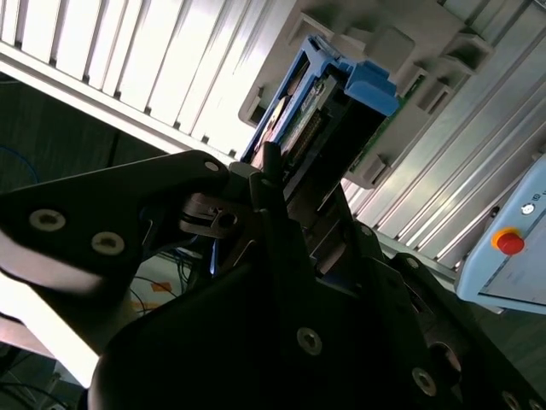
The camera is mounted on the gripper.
Q1. What distance separates the point at (48, 155) from the camera? Round it. Answer in a sentence.
A1. From where the picture was taken, the point at (48, 155) is about 136 centimeters away.

Q2. Is the point at (482, 168) located more distant from the camera compared to the point at (396, 347)? Write 1 for yes and 0 for no.
A2. 1

Q3. What depth would a depth sensor at the camera report for the point at (444, 295)? Round it. Answer in a sentence.
A3. The estimated depth of the point at (444, 295) from the camera is 11 centimeters.

